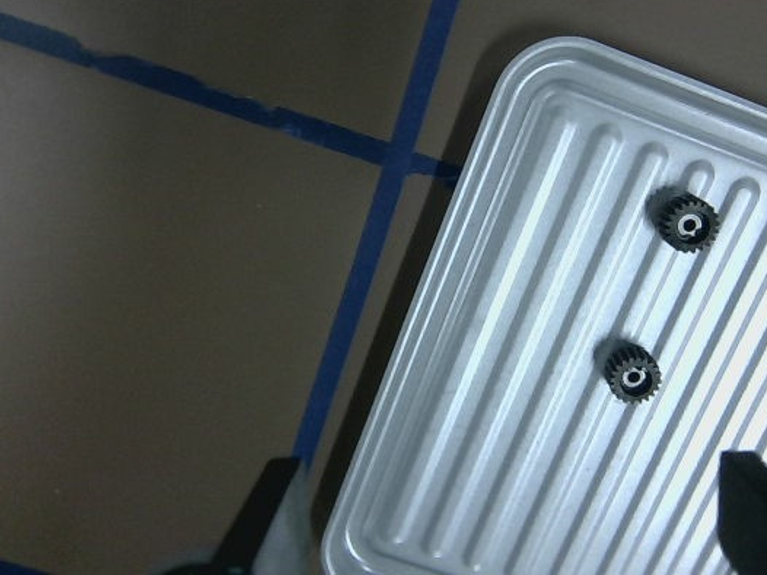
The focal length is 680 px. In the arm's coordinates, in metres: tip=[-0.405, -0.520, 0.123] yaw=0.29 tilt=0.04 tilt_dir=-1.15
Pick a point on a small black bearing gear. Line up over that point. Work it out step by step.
Small black bearing gear: at (632, 371)
Spot straight below the gripper: (485, 320)
Gap right in the image ≈ 0.060 m
Gap up in the image ≈ -0.023 m
Image right, in the arm's axes = (cos(yaw), sin(yaw)) = (cos(0.29), sin(0.29)) = (0.958, 0.286)
Image up, in the arm's axes = (-sin(yaw), cos(yaw)) = (-0.286, 0.958)
Move = gap right · image right + gap up · image up = 0.060 · (0.958, 0.286) + (-0.023) · (-0.286, 0.958) = (0.064, -0.005) m
Target = tip + move = (-0.405, -0.520) + (0.064, -0.005) = (-0.341, -0.525) m
Length of the move = √(0.064² + (-0.005)²) = 0.064 m
Already lined up (within 0.02 m)? 0.064 ≥ 0.02, so no
